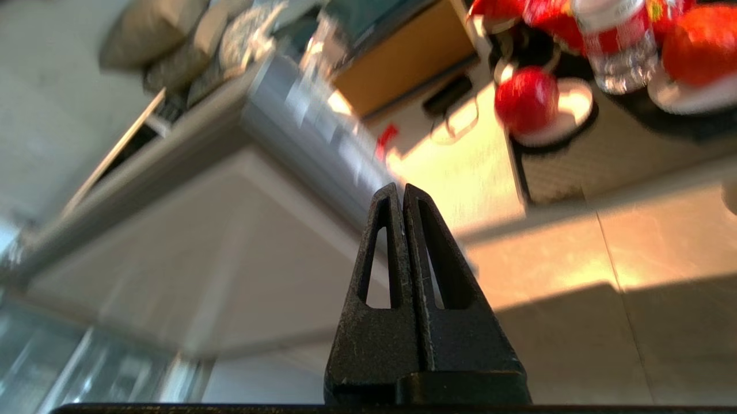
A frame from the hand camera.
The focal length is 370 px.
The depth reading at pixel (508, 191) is 499 millimeters.
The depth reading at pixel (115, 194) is 370 millimeters.
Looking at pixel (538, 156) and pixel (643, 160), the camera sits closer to pixel (643, 160).
